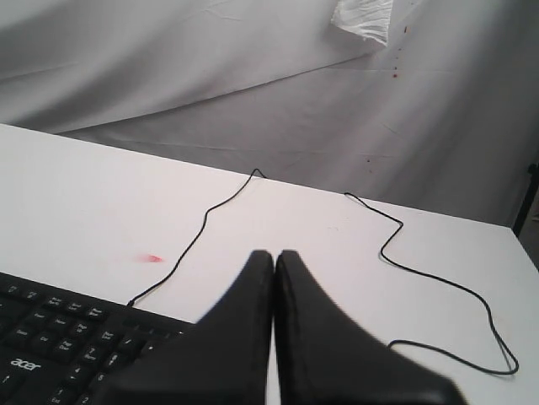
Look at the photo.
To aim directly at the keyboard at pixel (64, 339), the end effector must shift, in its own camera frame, down.
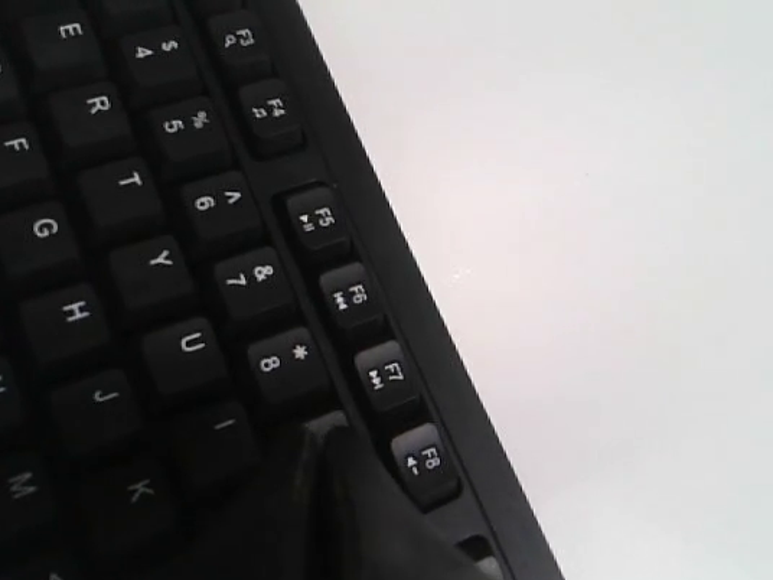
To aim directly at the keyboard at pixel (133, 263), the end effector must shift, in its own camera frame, up.
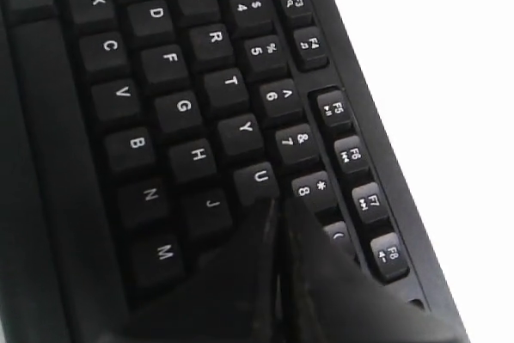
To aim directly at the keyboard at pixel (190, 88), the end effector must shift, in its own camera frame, up.
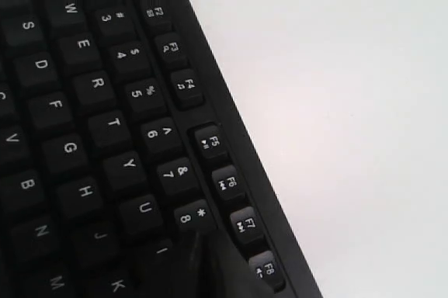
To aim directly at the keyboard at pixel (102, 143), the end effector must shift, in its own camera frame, up.
